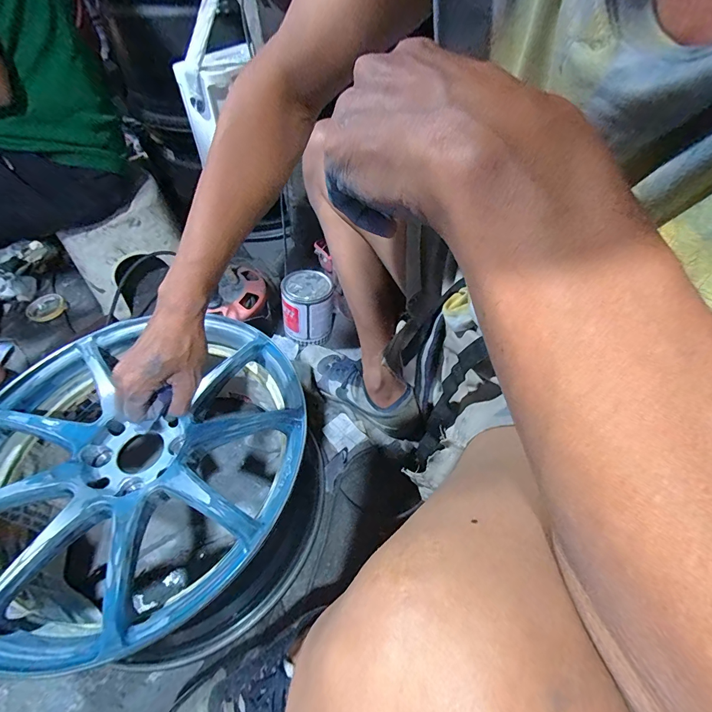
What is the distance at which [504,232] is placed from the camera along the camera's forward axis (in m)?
0.11

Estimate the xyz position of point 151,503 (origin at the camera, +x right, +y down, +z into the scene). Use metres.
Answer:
(-0.235, 0.168, 0.422)

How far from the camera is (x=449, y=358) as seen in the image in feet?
1.42

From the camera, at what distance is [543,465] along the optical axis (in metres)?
0.10

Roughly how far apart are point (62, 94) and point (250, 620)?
826 mm

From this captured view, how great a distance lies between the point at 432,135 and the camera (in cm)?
12.4

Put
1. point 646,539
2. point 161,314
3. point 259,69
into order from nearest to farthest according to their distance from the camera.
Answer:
point 646,539 → point 259,69 → point 161,314

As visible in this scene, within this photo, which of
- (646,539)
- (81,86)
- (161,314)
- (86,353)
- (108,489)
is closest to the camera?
(646,539)

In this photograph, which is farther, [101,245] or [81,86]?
[101,245]

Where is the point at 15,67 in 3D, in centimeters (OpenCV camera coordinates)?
(-48.3, -41.0, 52.3)

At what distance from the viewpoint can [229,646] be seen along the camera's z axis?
1.543 ft

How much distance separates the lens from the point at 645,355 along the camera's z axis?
0.288 ft

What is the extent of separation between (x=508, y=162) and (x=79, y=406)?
0.66 meters

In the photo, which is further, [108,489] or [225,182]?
[108,489]

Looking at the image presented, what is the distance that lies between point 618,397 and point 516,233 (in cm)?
5.1

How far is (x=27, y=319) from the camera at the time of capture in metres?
0.82

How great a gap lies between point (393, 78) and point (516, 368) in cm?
13.3

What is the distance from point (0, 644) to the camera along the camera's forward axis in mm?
332

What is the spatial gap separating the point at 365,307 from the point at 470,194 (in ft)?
1.53

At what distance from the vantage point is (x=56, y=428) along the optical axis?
1.508 feet

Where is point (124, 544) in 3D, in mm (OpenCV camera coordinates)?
(-233, 190, 371)

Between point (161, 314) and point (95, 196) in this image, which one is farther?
point (95, 196)

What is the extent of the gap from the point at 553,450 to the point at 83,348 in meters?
0.63
